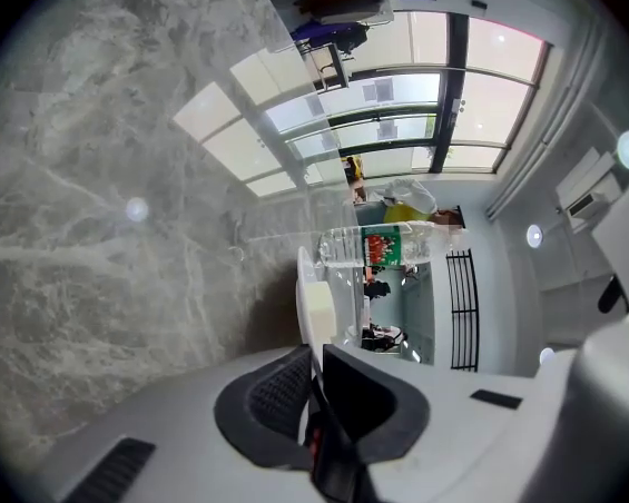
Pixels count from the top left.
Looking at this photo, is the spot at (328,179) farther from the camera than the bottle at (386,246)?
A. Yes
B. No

A. Yes

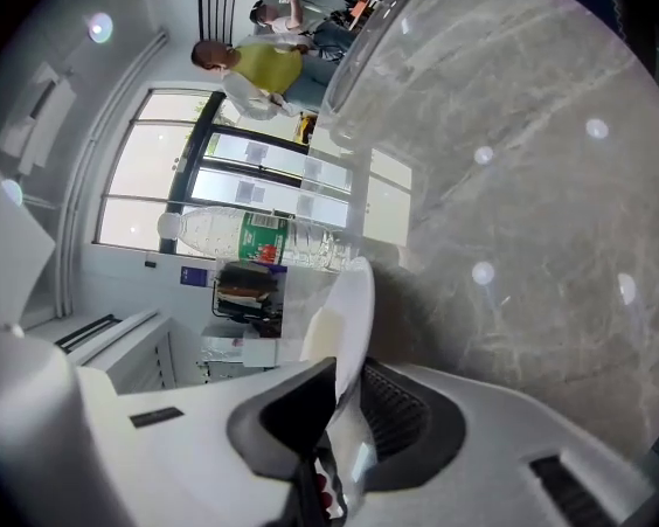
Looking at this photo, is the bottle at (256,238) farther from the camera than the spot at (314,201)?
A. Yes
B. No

B. No

